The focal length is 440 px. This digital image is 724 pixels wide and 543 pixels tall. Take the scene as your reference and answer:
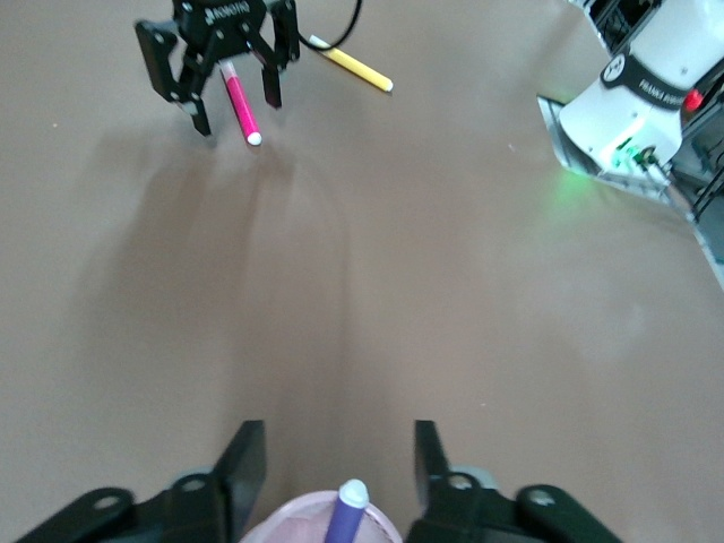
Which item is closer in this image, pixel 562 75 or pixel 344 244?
pixel 344 244

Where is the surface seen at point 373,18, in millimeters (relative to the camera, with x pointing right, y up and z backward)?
(14, 434, -732)

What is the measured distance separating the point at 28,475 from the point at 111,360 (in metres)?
0.082

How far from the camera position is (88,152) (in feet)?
1.317

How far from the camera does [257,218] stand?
16.89 inches

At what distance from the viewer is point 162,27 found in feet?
1.125

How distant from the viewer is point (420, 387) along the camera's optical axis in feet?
1.296

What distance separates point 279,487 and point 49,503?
5.52 inches

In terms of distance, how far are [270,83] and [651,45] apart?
1.619 ft

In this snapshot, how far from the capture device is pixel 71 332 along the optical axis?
318mm

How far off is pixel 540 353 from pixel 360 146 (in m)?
0.319

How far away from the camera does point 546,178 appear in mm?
658

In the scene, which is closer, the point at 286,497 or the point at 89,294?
the point at 286,497

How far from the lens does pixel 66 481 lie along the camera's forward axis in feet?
0.896

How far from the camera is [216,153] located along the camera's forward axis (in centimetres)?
45.5

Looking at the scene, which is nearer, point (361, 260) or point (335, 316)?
point (335, 316)

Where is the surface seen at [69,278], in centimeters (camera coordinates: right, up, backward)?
(-22.9, -0.2, -33.7)
